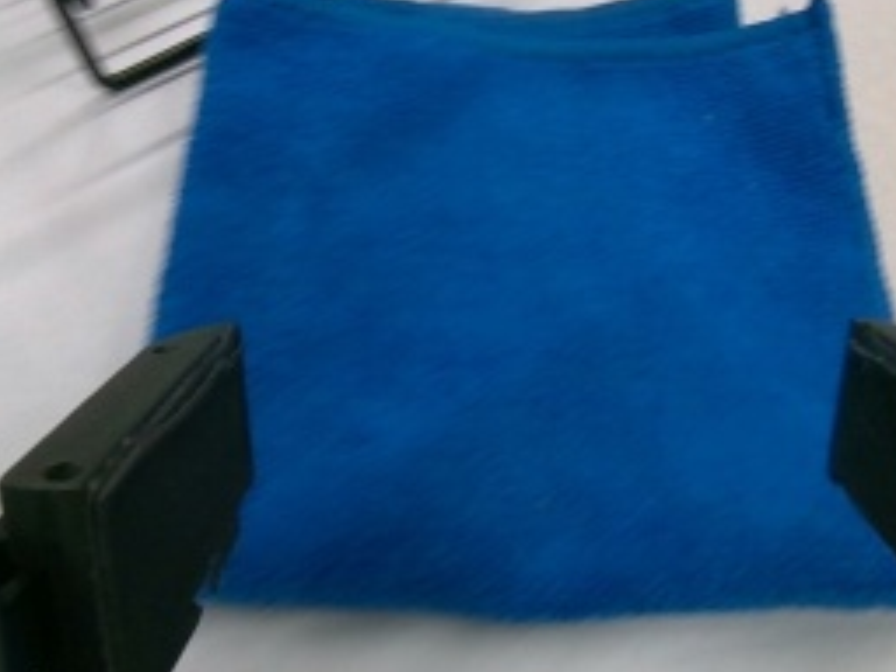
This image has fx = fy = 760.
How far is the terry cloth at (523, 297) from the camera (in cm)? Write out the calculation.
True span ≈ 15.7 cm
Endpoints: (158, 303), (883, 292)
Apparent span = √((883 - 158)² + (303 - 292)²) = 725 px
Depth = focal length × true span / apparent span = 760 × 15.7 / 725 = 16.5 cm
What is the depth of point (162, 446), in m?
0.072
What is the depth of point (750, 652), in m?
0.144
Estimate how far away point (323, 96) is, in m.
0.184
